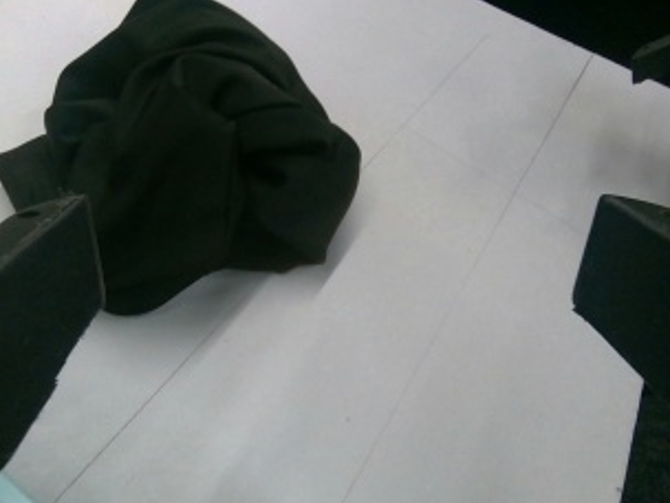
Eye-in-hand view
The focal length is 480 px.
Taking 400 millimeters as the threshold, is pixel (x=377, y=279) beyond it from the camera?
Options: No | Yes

No

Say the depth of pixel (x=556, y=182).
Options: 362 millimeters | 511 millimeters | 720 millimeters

362 millimeters

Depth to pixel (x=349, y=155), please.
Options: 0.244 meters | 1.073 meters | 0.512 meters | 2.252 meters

0.244 meters

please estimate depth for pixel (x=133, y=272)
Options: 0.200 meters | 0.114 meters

0.200 meters

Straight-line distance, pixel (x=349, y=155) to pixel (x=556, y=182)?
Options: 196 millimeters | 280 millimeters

196 millimeters

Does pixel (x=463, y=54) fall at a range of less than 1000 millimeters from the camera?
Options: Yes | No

Yes

